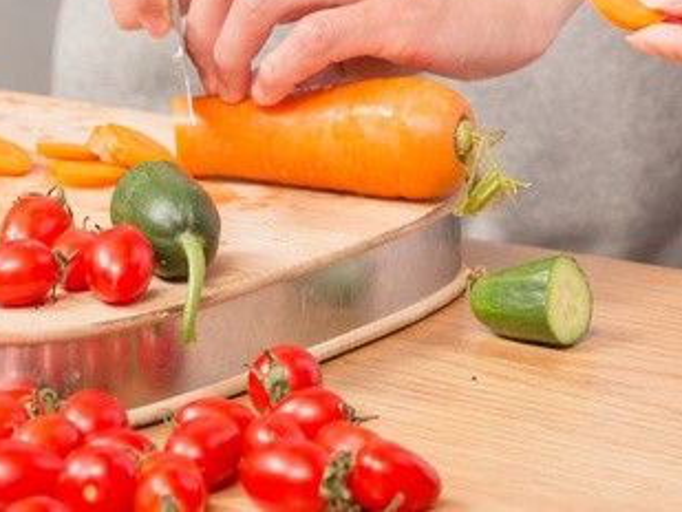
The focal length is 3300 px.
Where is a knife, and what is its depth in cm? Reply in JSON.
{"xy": [179, 36], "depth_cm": 145.4}
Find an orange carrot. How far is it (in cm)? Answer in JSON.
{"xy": [347, 140], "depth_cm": 137.8}
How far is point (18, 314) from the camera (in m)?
1.209
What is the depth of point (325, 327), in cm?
129.4
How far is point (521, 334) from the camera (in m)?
1.297
